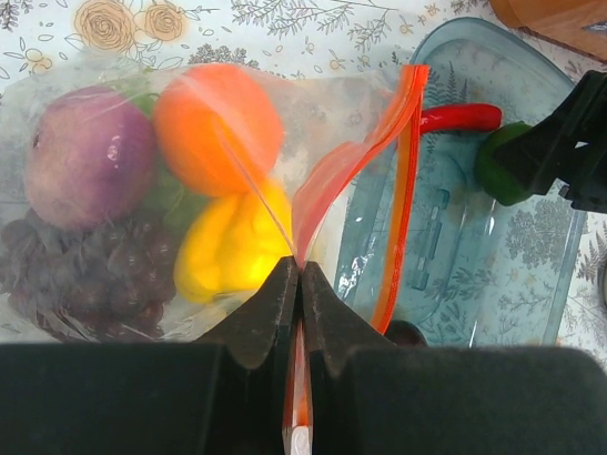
Operator: need distance the point at (x=493, y=150) to the yellow pepper near (x=229, y=248)
Reply in plain English.
Robot: Estimated: 29.6 centimetres.
Operator: Can you estimate how far the point at (x=203, y=301) is from the point at (x=605, y=81)? Reply in plain English.
Robot: roughly 31.7 centimetres
Operator: Given the point at (x=503, y=220) and the point at (x=383, y=83), return the one farther from the camera. Reply in plain English.
Robot: The point at (x=503, y=220), I'd say.
